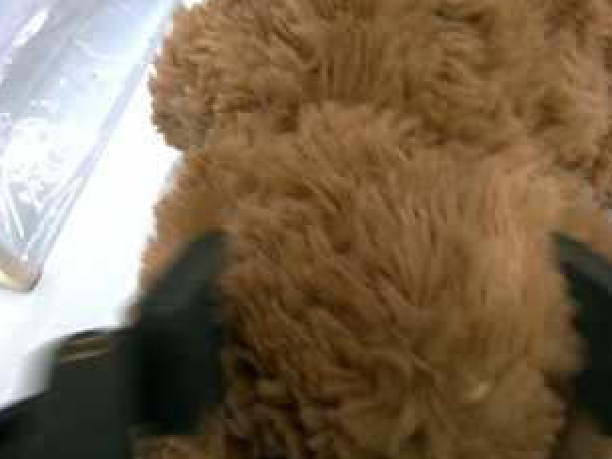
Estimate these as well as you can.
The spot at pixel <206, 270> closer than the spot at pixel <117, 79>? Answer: yes
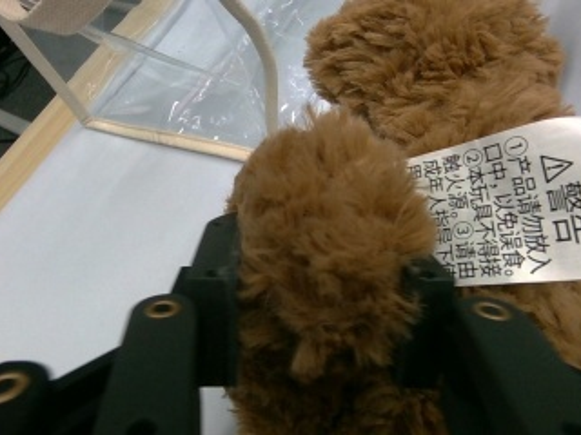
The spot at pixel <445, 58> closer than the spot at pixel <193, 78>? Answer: yes
